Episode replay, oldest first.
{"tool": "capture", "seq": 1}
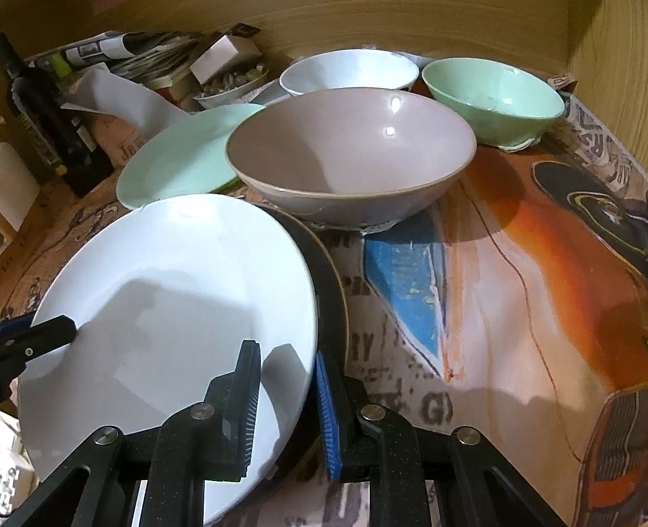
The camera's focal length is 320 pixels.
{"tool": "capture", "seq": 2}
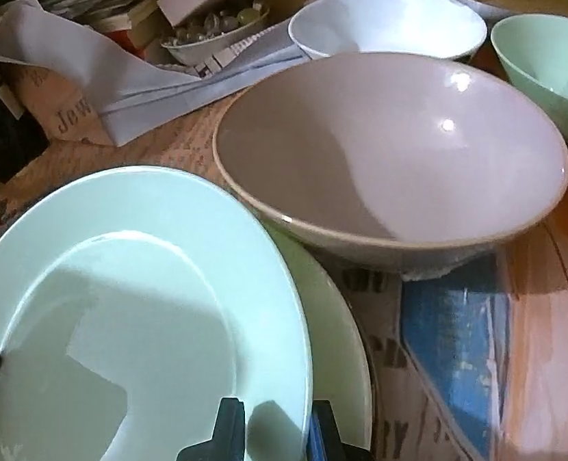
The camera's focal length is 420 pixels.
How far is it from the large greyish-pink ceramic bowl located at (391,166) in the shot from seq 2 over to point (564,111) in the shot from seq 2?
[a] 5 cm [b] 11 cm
b
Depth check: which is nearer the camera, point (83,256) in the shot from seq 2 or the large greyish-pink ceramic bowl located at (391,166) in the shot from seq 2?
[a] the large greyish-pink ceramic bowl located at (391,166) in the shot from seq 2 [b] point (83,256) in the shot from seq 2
b
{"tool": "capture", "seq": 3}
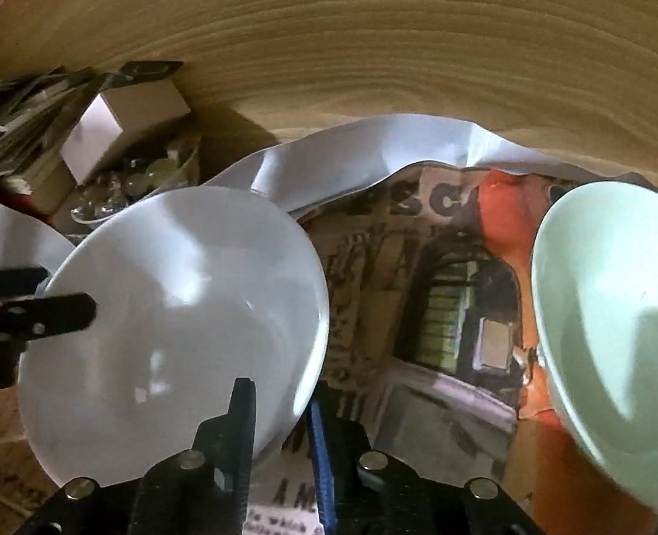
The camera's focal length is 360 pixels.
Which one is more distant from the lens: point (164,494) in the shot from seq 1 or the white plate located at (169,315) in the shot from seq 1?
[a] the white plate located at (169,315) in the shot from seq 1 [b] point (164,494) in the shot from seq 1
a
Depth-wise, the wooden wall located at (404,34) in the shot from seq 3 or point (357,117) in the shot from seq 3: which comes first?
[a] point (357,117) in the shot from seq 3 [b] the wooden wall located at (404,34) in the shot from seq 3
b
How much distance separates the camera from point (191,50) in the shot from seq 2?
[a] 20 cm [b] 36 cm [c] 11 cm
b
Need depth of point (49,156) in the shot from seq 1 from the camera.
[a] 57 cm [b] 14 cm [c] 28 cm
c
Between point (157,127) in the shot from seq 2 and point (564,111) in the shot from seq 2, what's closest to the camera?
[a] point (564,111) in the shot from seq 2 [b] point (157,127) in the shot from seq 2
a
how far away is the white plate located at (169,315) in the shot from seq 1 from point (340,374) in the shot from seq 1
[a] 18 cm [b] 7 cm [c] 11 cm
c
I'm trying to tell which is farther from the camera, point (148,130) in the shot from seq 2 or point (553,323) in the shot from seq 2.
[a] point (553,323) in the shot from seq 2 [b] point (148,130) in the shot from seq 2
b
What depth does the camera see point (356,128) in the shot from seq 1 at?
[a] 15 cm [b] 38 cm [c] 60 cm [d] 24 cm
d
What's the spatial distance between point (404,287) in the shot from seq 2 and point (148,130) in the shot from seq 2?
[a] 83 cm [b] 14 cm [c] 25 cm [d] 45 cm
c
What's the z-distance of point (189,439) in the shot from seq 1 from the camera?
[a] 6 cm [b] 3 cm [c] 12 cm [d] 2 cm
a
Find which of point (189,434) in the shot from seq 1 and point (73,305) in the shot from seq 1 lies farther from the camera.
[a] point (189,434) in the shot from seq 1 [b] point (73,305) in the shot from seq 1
b
